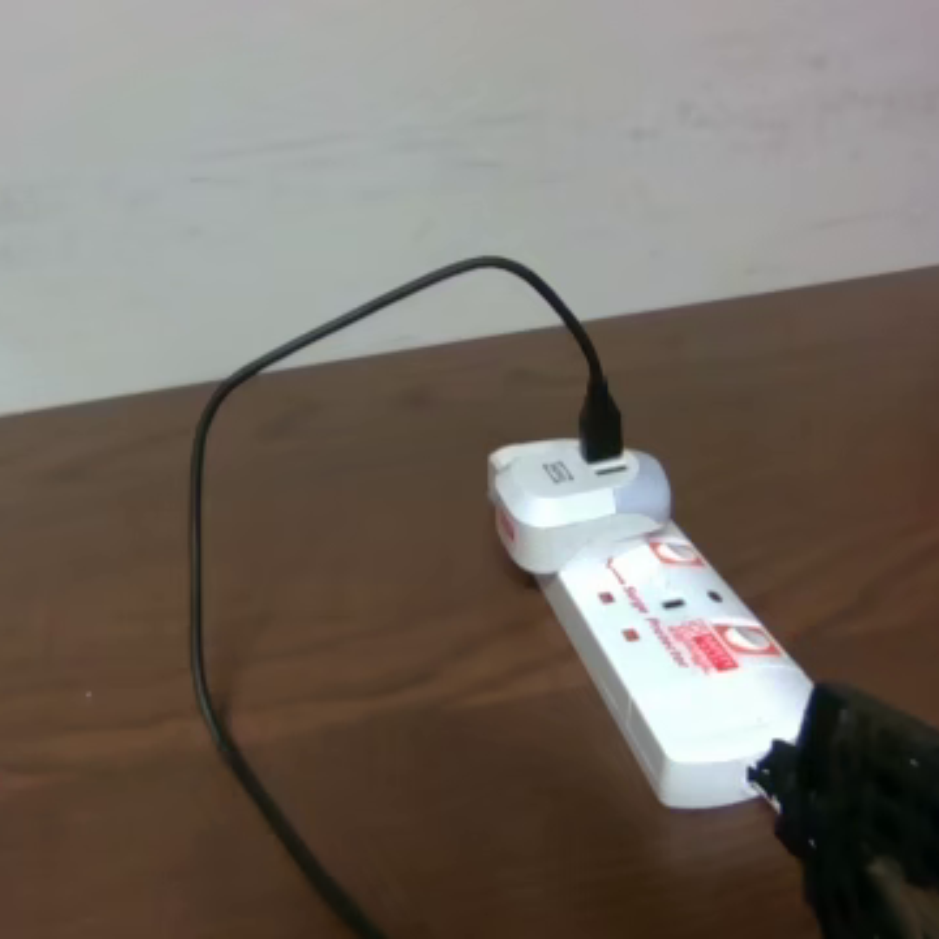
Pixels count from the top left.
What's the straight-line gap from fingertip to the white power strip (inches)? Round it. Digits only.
9
